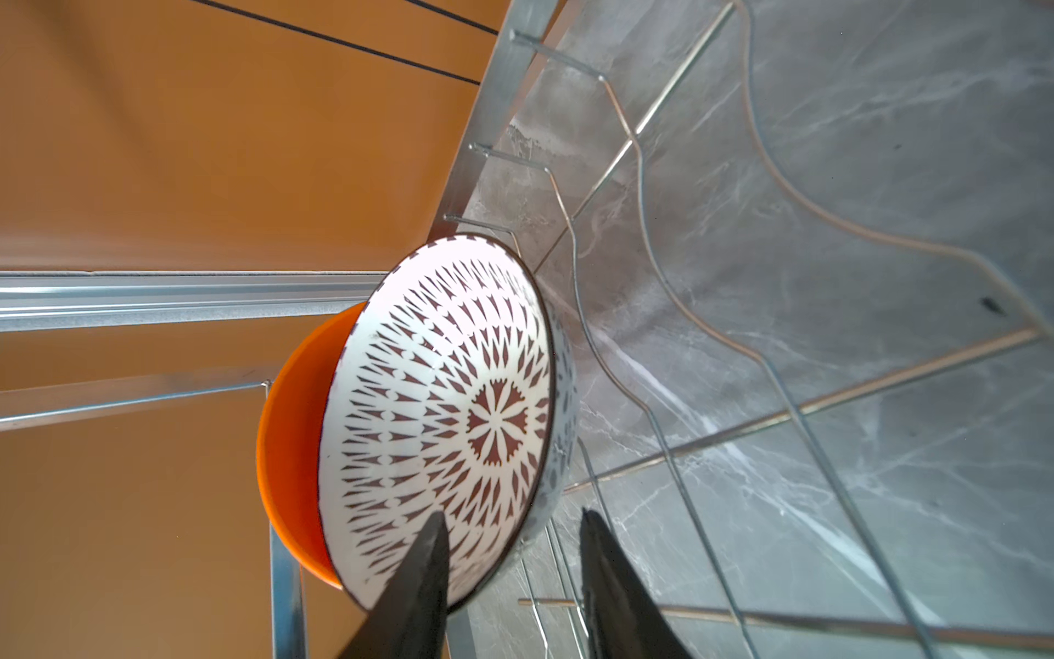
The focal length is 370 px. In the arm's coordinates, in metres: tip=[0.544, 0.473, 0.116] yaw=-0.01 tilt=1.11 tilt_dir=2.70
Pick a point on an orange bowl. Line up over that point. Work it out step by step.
Orange bowl: at (294, 408)
Spot straight below the gripper: (519, 527)
Gap right in the picture: about -0.086 m
Gap up in the picture: about 0.014 m
Picture right, in the arm's axes = (cos(yaw), sin(yaw)) = (cos(-0.01), sin(-0.01)) = (1.000, -0.010)
Picture up, in the arm's axes = (-sin(yaw), cos(yaw)) = (0.010, 1.000)
Move = gap right * picture right + gap up * picture up = -0.086 * (1.000, -0.010) + 0.014 * (0.010, 1.000) = (-0.086, 0.015) m
Target = tip + move = (0.544, 0.473) + (-0.086, 0.015) = (0.458, 0.488) m
Distance to move = sqrt((-0.086)^2 + 0.015^2) = 0.087 m
Lined up already (within 0.02 m)? 0.087 >= 0.02, so no
